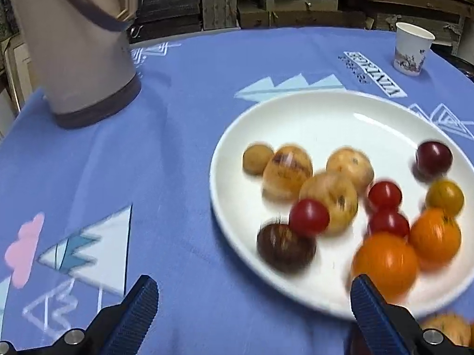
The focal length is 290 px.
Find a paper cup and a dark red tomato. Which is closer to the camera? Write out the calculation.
Paper cup: at (413, 40), depth ≈ 37.3 cm
Dark red tomato: at (309, 215), depth ≈ 18.3 cm
Comparison: 18.3 < 37.3
Closer to the camera: dark red tomato
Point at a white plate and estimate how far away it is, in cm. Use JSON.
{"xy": [322, 122], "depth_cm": 30.9}
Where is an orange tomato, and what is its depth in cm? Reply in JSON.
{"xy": [385, 257], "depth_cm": 16.2}
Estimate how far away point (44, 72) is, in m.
0.29
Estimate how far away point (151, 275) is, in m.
0.21
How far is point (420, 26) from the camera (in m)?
1.10
